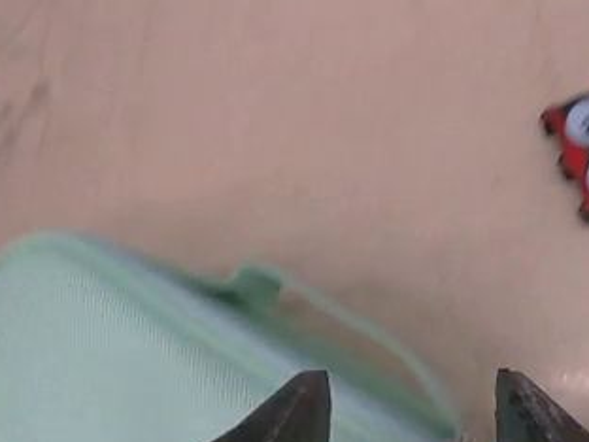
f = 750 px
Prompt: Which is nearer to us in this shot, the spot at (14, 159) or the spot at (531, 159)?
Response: the spot at (531, 159)

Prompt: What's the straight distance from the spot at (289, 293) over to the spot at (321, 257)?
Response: 22 mm

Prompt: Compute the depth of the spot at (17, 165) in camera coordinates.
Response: 437 mm

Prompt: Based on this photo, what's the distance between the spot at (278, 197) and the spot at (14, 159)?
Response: 166 mm

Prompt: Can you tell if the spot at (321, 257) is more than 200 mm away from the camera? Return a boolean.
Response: true

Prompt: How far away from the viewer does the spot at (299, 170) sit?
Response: 357 mm

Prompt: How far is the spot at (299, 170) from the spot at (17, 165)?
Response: 171 mm

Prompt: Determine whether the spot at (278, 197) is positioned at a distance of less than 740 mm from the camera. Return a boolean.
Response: true

